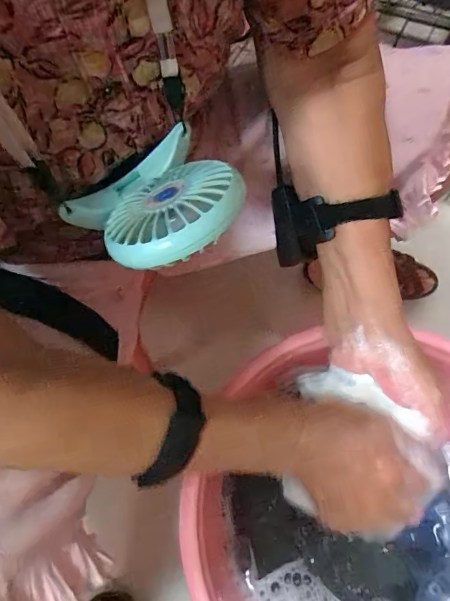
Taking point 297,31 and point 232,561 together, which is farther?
point 232,561

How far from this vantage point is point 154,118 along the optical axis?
0.872ft

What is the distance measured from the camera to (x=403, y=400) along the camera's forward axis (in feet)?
1.002

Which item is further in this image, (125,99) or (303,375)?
(303,375)

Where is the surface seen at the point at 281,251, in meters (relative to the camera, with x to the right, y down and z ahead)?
(0.052, -0.045, 0.400)

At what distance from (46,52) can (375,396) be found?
0.295 m

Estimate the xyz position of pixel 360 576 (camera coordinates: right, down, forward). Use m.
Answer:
(0.134, 0.271, 0.425)

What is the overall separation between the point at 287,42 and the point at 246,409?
0.249 m

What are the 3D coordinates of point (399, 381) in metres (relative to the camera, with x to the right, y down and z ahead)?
(0.124, 0.057, 0.306)

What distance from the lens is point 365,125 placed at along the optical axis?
12.32 inches

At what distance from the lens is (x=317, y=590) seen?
0.420 metres

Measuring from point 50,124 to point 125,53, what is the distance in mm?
53

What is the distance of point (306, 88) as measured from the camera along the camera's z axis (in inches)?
11.78

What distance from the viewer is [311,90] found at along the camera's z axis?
0.301 meters

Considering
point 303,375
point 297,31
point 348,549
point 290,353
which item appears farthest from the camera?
point 348,549

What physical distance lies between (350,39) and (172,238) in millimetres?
186

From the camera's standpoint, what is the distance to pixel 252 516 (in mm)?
448

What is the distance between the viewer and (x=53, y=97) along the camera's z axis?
0.705 ft

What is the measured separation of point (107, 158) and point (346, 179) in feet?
0.557

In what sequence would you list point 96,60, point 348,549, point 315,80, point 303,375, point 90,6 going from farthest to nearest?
point 348,549 → point 303,375 → point 315,80 → point 96,60 → point 90,6

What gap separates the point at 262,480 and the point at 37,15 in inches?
17.23

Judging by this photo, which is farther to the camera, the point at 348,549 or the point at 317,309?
the point at 317,309

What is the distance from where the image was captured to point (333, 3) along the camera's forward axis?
0.252 metres
